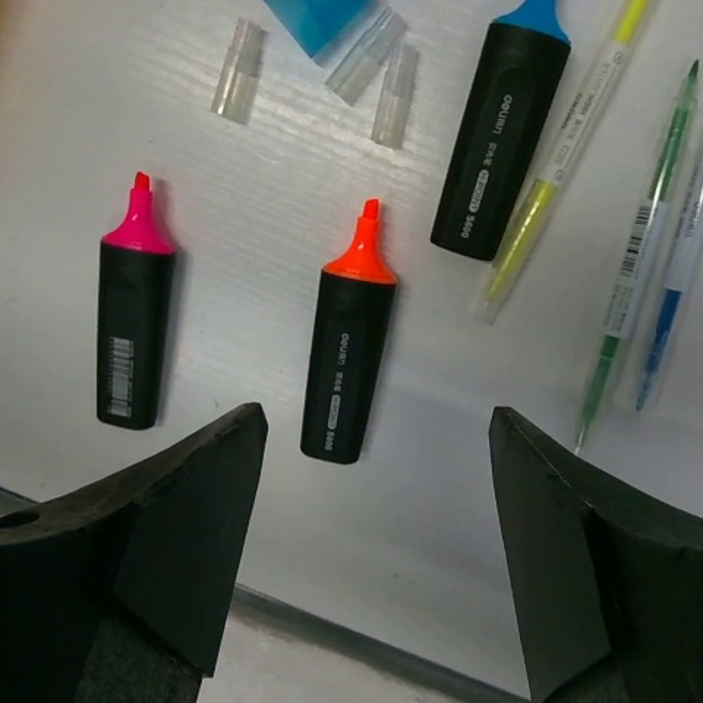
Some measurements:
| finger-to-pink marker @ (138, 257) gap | 0.119 metres |
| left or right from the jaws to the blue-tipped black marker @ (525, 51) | Right |
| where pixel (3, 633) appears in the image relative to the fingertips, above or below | Below |
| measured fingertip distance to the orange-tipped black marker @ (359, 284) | 0.066 metres |
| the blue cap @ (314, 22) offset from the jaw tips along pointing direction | 0.126 metres |
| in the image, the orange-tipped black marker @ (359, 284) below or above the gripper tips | Above |
